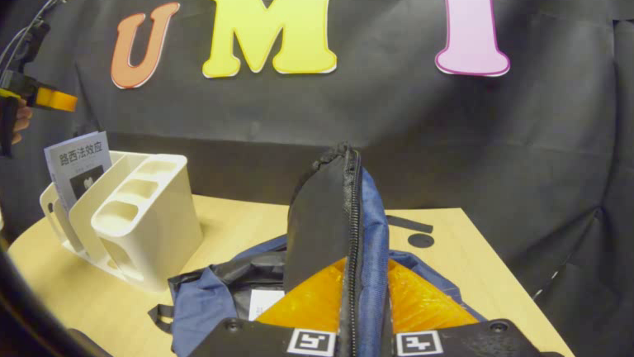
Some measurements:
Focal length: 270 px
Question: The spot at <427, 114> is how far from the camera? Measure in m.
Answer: around 0.522m

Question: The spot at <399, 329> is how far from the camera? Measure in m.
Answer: around 0.077m

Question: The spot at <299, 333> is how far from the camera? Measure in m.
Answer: around 0.074m

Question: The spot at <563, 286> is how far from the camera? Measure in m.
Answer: around 0.504m

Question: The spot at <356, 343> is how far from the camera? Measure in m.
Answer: around 0.077m

